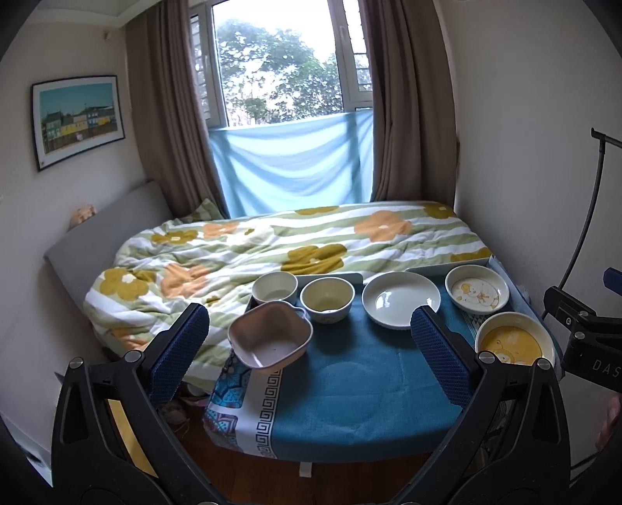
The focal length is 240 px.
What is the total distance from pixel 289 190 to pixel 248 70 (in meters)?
1.048

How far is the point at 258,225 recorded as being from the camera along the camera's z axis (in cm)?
135.0

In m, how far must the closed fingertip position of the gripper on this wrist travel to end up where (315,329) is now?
0.386

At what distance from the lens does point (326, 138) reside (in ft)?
5.038

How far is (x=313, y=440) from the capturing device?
0.264 m

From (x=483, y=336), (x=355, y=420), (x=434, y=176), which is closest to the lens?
(x=355, y=420)

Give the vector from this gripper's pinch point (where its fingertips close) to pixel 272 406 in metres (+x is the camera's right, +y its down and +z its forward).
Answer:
(-0.067, 0.247, 0.196)

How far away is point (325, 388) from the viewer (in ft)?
1.159

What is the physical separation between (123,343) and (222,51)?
2113 mm

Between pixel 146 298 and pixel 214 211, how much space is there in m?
0.986

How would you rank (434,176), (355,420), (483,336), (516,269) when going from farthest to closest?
(434,176) → (516,269) → (483,336) → (355,420)

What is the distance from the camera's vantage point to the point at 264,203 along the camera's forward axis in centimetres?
171.0

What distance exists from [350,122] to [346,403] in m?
1.590

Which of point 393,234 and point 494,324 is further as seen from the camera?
point 393,234

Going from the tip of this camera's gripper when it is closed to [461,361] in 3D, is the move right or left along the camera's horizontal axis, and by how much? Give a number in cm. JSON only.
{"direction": "right", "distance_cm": 5.6}

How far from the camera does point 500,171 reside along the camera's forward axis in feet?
2.714

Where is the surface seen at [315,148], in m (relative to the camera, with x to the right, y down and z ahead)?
(0.023, -0.619, 1.565)

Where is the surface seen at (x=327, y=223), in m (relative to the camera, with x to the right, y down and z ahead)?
(0.080, -0.081, 1.275)

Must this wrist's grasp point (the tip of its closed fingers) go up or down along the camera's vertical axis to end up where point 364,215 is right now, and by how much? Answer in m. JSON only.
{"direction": "up", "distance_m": 0.162}

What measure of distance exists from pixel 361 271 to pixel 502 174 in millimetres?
817

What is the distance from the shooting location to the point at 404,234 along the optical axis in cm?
109.7

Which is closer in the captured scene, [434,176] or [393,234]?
[393,234]

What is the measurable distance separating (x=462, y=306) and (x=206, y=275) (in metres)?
1.005

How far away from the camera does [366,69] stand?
137.6 cm

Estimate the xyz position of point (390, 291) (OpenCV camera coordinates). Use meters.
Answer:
(0.187, 0.126, 0.541)

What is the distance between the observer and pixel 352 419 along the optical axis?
0.954 feet

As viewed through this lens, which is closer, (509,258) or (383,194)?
(509,258)
